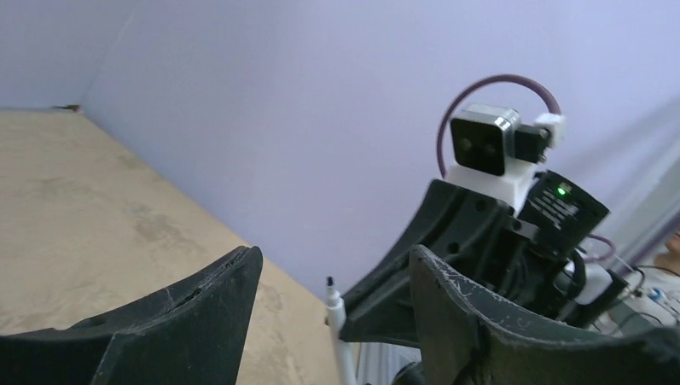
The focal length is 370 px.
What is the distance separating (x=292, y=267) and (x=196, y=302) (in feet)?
2.276

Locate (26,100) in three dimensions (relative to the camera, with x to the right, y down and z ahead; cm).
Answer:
(-55.0, -16.2, 65.6)

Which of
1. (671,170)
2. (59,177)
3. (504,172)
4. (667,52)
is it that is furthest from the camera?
(671,170)

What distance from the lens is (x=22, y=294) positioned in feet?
1.221

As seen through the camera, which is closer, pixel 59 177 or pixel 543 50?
pixel 59 177

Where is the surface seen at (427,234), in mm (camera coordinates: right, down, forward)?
(55, 27, 232)

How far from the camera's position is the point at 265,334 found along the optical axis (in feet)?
1.804

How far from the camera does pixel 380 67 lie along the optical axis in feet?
2.241

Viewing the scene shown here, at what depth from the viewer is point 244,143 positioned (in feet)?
2.419

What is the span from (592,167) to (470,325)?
79.3cm

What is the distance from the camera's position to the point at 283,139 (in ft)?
2.384

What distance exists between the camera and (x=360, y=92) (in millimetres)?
695

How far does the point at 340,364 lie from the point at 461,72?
611 millimetres

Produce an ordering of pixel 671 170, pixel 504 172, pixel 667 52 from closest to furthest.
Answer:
1. pixel 504 172
2. pixel 667 52
3. pixel 671 170

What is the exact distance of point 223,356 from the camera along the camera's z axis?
0.352ft

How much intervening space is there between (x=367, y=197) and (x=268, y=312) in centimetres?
28.1

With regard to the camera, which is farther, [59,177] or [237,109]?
[237,109]

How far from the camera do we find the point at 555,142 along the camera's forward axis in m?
0.237

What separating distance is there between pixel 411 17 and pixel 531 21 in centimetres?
22.1

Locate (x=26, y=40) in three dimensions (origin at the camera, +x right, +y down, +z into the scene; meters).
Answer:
(-0.491, -0.238, 0.586)

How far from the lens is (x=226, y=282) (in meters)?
0.108

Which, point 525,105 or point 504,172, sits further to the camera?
point 525,105

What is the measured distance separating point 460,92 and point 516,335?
67.8 centimetres
